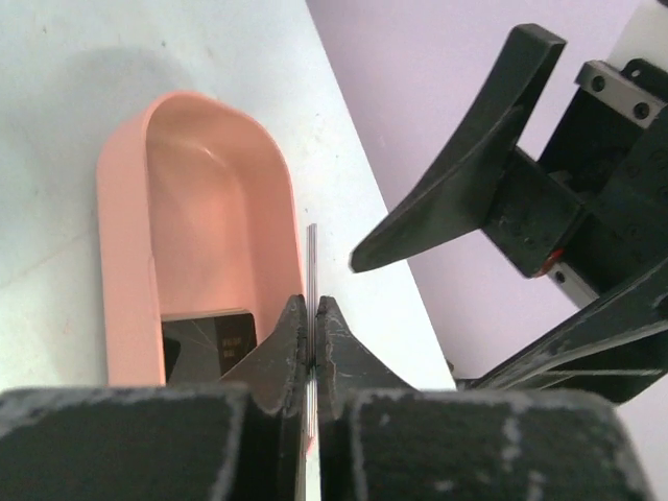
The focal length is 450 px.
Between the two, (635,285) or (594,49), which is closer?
(635,285)

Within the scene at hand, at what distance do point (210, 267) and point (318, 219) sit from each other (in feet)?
0.431

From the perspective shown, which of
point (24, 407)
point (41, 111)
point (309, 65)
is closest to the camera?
point (24, 407)

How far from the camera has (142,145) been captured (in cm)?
17.8

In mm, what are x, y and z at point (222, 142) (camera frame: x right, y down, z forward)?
(-63, -61, 251)

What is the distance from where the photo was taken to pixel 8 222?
0.169m

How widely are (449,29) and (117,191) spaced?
1.231 feet

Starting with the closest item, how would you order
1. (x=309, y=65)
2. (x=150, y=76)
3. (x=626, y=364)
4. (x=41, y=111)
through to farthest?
(x=626, y=364) → (x=41, y=111) → (x=150, y=76) → (x=309, y=65)

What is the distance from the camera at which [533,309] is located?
21.37 inches

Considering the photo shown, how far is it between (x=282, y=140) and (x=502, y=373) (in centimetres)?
24.1

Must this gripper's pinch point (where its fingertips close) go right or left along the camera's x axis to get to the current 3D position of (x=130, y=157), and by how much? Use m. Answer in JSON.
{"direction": "left", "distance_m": 0.077}

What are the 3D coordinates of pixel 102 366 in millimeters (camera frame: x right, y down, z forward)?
(-100, 50, 190)

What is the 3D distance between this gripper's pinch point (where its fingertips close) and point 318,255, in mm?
202

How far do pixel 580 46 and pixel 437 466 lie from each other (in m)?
0.475

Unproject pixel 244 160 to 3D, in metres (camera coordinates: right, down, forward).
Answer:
(-0.053, -0.054, 0.266)

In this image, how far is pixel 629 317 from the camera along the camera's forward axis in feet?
0.474

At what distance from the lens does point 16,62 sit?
182mm

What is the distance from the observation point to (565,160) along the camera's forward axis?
19.9 cm

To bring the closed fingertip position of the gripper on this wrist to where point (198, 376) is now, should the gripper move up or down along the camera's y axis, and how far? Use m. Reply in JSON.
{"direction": "down", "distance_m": 0.044}

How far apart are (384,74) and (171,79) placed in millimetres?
284

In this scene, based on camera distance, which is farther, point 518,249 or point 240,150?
point 240,150

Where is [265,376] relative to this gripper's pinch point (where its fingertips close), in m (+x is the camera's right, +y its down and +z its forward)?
(-0.006, 0.005, -0.068)

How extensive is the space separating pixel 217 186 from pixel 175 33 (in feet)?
0.313

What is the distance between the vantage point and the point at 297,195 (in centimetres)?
34.2

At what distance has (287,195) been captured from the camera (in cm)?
26.2

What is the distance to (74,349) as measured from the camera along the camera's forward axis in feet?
0.593
